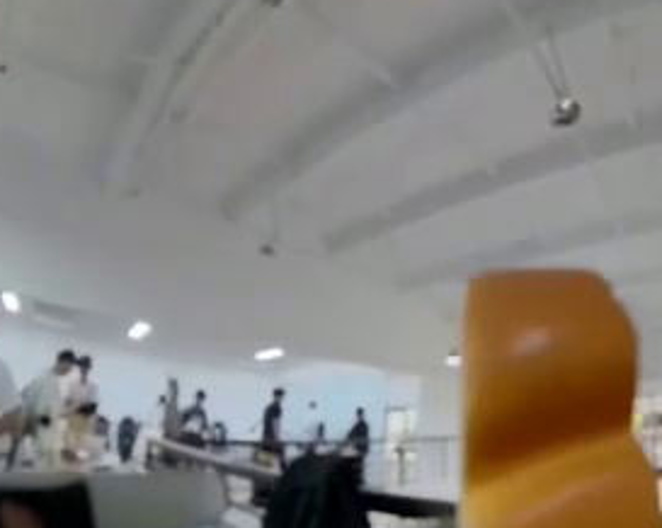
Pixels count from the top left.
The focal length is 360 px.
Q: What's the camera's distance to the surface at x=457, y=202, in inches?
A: 149.7 inches.
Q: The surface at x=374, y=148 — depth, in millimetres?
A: 3546 millimetres.
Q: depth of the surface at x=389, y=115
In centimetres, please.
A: 279.0 centimetres.
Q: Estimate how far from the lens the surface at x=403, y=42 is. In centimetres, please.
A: 240.1 centimetres.
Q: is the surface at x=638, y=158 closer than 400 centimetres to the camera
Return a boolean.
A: True
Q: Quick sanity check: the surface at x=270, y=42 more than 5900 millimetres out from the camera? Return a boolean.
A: False
